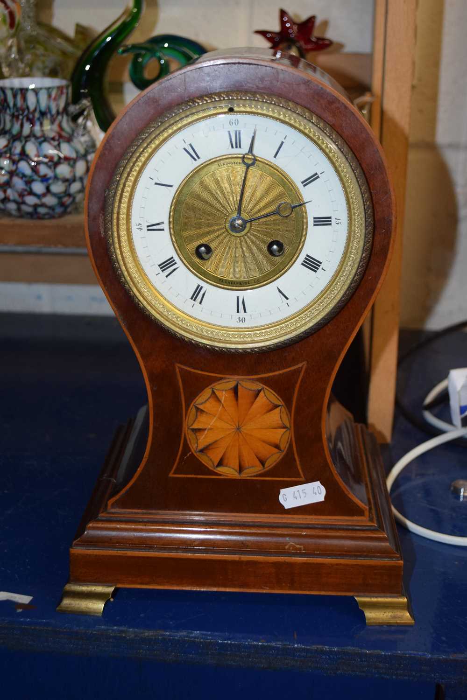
Could you tell me how far apart the balloon shaped mahogany clock case @ (x=240, y=339) and the white enamel clock dial @ (x=239, y=224) really are? Tell me briefly. Answer: About 0.061 m, straight-line.
Estimate how far from the lens the wooden clock case @ (x=328, y=448) is. Tell me briefly. Answer: About 0.653 m from the camera.
How far does the camera sit from the point at (x=268, y=496)? Tell me briefly. Answer: Estimated at 0.657 m.
Need depth of the white enamel clock dial @ (x=239, y=224) from the camera. Answer in a sentence. Answer: It's roughly 0.604 m from the lens.
